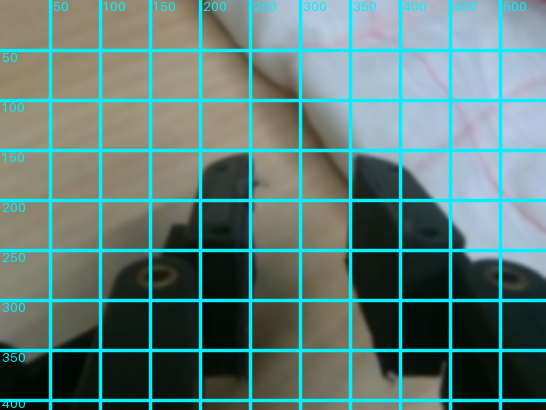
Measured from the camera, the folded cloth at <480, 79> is 7.2 in away.
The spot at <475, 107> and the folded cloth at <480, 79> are 0.6 in apart.
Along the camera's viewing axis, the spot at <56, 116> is 5.1 in out.
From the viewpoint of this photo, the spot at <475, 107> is 6.8 in away.
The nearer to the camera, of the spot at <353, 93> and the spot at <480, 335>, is the spot at <480, 335>.
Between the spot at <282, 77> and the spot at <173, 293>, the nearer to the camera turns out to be the spot at <173, 293>.
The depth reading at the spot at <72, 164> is 4.9 in.
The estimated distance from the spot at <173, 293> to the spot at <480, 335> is 1.6 in.
